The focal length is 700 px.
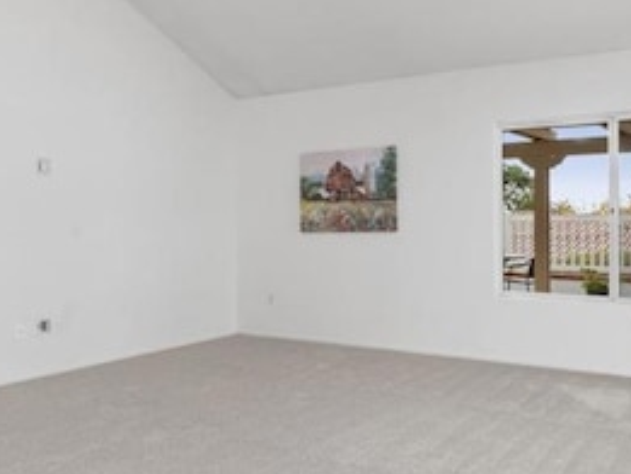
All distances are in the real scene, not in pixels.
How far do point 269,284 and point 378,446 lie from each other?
12.9 ft

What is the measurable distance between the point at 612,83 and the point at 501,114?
0.92 meters

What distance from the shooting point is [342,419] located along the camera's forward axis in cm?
443

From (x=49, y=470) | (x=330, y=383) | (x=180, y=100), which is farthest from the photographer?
(x=180, y=100)

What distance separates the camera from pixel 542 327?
19.8ft

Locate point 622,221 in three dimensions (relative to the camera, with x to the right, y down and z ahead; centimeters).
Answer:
(252, -14, 588)

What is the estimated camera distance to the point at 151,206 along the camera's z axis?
265 inches

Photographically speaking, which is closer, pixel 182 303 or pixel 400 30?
pixel 400 30

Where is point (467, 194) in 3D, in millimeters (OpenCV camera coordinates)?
(1360, -387, 6377)

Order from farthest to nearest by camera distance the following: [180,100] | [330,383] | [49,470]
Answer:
1. [180,100]
2. [330,383]
3. [49,470]

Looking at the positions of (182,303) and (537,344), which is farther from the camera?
(182,303)

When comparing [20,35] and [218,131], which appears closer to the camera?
[20,35]

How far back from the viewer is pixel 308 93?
24.2 ft

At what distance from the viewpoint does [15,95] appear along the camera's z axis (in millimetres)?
5415

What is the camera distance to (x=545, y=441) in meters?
3.99

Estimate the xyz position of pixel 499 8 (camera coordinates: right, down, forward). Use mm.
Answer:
(1402, -1760, 5418)

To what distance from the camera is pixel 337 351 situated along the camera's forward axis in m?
6.73

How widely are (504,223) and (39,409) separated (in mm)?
4065

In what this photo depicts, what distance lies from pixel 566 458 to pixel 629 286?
8.52 ft

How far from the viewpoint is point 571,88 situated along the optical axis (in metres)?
5.93

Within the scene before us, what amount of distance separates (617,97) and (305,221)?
3.19 m

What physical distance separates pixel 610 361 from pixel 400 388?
1.80 m

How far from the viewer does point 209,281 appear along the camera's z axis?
7.53 m
